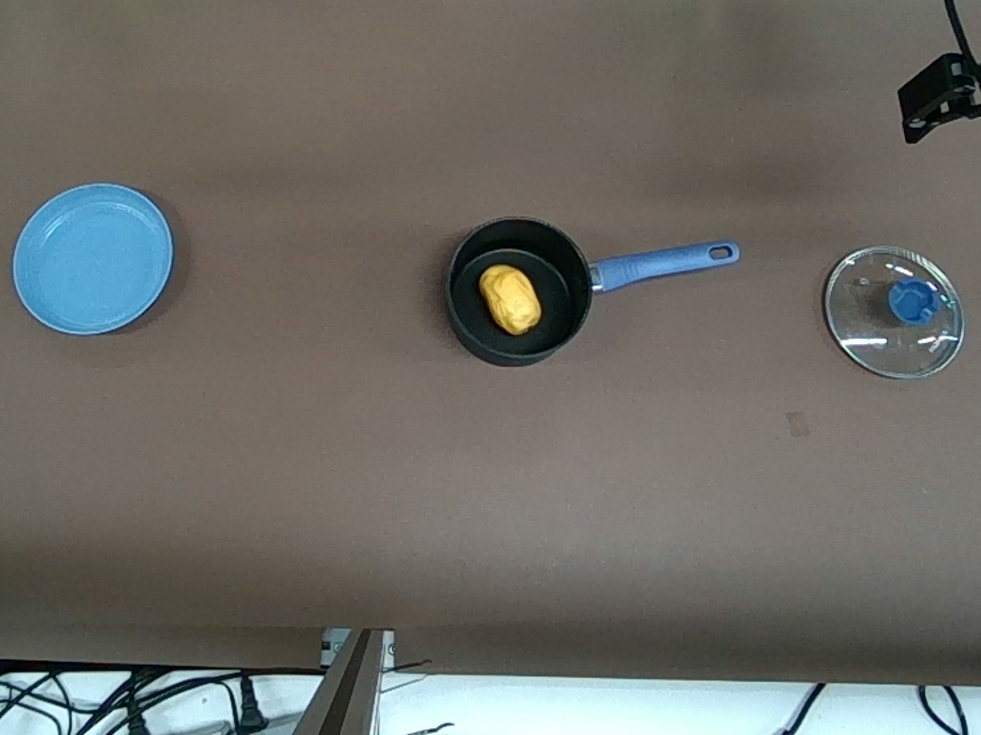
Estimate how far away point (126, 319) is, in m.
1.070
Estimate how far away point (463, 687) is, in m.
0.952
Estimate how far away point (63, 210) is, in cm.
111.5
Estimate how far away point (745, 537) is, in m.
0.998
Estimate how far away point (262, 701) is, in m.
0.955
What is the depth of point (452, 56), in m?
1.204
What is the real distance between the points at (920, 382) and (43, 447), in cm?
106.3
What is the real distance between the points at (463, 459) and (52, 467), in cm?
48.5
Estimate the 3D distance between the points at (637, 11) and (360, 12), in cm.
39.0
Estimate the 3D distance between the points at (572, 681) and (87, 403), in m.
0.641
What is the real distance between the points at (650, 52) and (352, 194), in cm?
46.2
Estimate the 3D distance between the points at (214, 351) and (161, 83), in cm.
38.7
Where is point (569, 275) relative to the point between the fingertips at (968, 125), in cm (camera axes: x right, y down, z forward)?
-23.5, 12.8, 38.0
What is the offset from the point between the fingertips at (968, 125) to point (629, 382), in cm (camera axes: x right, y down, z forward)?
-16.5, 25.7, 36.5
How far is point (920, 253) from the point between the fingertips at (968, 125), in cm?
47.9
